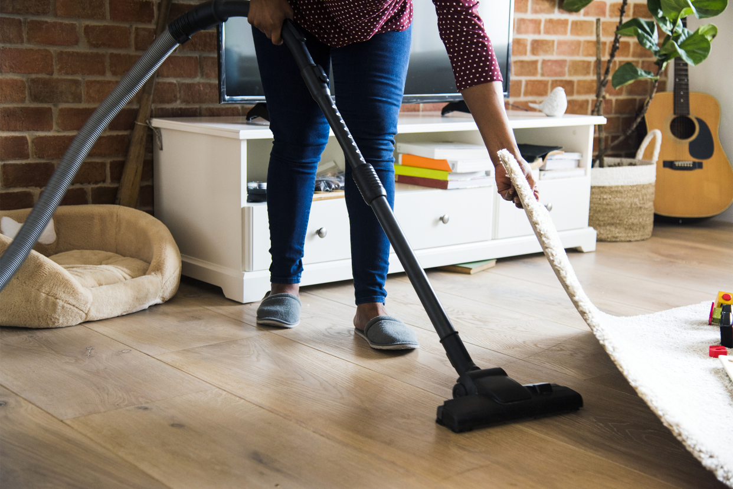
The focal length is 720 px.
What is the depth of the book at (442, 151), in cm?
219.7
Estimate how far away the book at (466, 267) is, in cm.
219.1
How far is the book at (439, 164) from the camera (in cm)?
219.3
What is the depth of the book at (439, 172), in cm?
220.3
